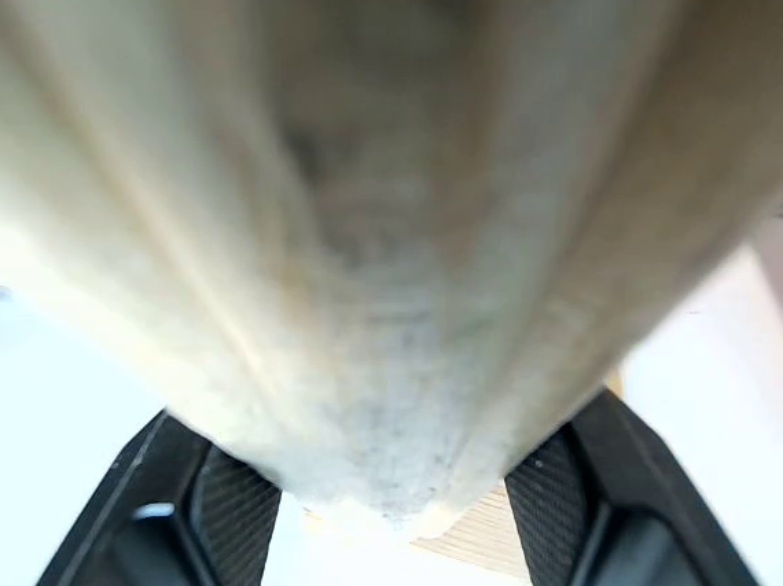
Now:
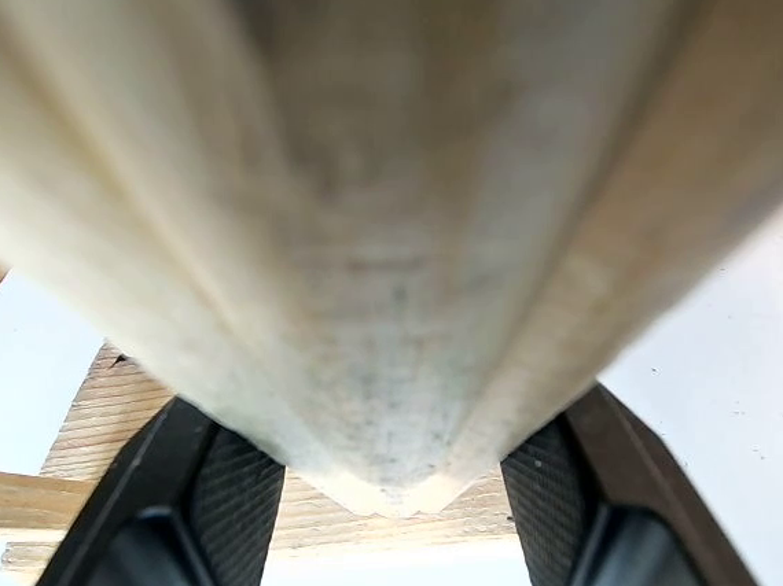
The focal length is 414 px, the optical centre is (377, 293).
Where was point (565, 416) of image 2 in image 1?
on the gripper
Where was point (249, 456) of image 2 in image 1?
on the gripper
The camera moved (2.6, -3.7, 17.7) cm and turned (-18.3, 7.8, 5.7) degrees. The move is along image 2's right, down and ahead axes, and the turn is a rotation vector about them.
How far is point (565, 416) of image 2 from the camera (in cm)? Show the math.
Same point in image 1: it moves with the camera, so can't triangulate
Estimated depth ≈ 6.3 cm
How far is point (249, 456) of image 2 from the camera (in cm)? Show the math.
Same point in image 1: it moves with the camera, so can't triangulate
Estimated depth ≈ 6.9 cm
